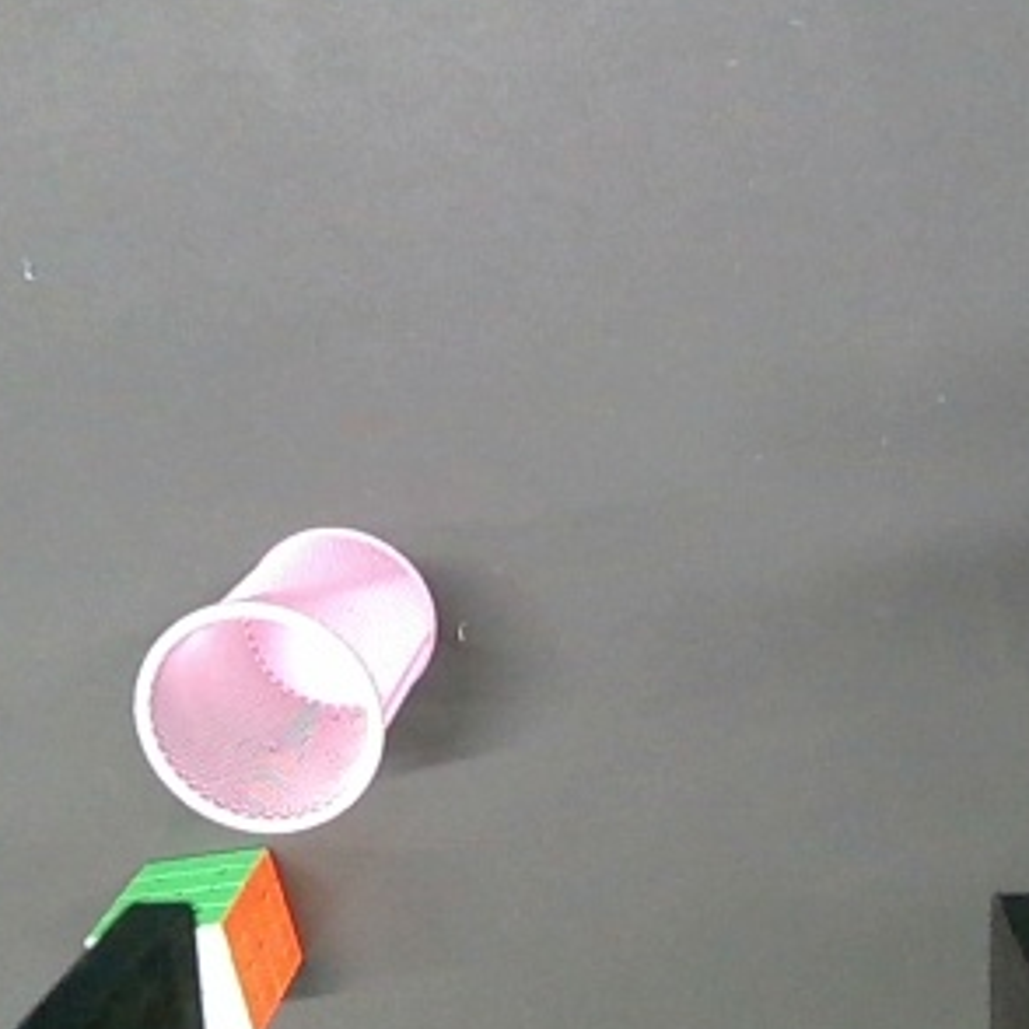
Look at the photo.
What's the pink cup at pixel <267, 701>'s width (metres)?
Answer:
0.083 m
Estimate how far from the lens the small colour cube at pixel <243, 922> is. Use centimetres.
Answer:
56.6 cm
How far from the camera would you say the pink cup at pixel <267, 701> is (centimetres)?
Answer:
53.4 cm
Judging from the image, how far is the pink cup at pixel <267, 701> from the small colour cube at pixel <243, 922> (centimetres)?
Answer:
10.5 cm
